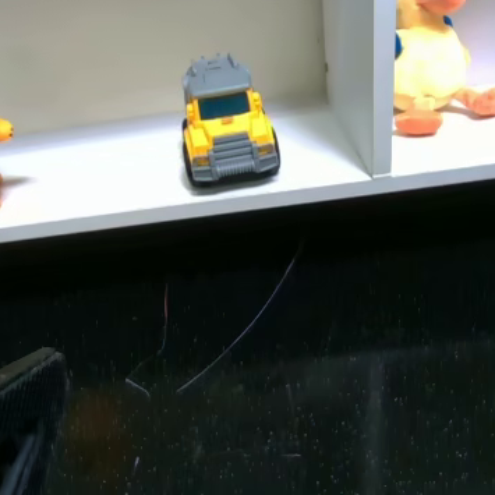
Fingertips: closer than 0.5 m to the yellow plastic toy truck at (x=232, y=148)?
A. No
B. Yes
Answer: B. Yes
